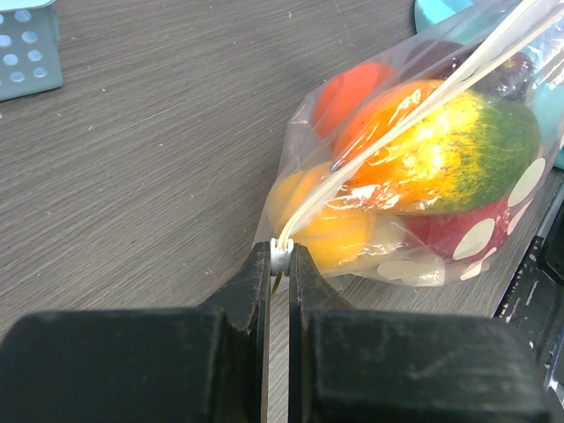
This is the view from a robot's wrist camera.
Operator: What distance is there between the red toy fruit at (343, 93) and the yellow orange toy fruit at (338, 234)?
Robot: 11.1 centimetres
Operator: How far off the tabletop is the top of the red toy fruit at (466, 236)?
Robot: 12.5 centimetres
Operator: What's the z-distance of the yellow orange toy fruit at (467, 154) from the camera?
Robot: 16.0 centimetres
